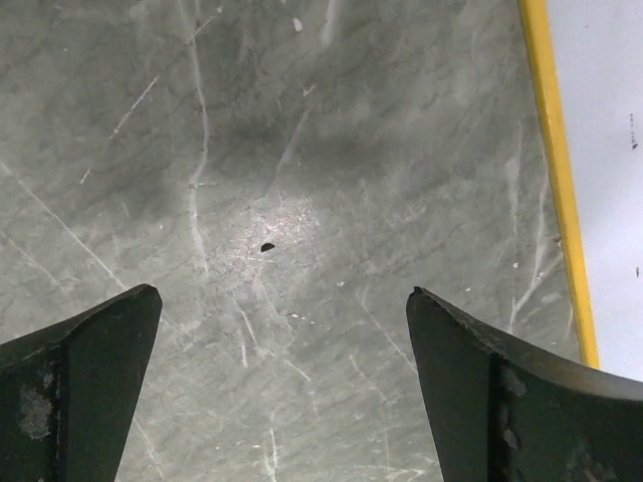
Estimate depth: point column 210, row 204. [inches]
Estimated at 6.7 in.
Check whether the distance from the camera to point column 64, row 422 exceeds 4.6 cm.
Yes
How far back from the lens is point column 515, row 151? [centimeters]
That's 17.1 cm.
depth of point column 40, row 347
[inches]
Close to 3.3 in.
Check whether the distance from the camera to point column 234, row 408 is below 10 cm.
No
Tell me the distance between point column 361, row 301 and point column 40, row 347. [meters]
Somewhere around 0.138 m.
